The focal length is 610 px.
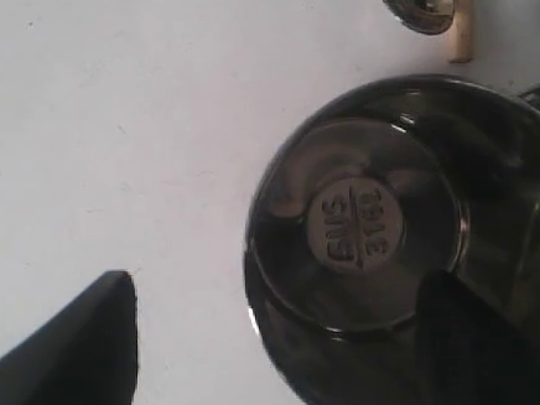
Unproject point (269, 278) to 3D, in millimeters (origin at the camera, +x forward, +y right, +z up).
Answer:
(206, 0, -25)

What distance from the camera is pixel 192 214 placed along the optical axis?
0.684 ft

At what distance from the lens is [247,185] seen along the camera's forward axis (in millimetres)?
210

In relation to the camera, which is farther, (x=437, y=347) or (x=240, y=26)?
(x=240, y=26)

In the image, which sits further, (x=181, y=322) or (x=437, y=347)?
(x=181, y=322)

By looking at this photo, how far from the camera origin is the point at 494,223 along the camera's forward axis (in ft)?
0.65

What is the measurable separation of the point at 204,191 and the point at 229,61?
0.05 metres

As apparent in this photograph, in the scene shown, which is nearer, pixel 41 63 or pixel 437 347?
pixel 437 347

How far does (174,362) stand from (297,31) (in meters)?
0.12

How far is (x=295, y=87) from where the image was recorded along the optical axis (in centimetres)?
20.8

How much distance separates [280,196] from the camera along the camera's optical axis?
0.20 metres

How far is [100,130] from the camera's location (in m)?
0.20

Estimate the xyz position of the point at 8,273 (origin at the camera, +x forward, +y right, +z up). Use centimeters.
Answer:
(20.5, -8.6, -2.3)

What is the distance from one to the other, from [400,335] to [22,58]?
0.514 feet

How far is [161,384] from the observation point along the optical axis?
0.21m

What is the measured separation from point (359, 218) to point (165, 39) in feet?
0.30

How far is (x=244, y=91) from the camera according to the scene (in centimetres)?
20.7

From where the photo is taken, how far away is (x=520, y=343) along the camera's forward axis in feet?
0.30

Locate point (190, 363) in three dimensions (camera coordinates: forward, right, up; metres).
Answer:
(0.211, -0.027, -0.054)

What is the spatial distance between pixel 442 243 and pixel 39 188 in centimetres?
13.8

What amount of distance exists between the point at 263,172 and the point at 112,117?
5.5 centimetres
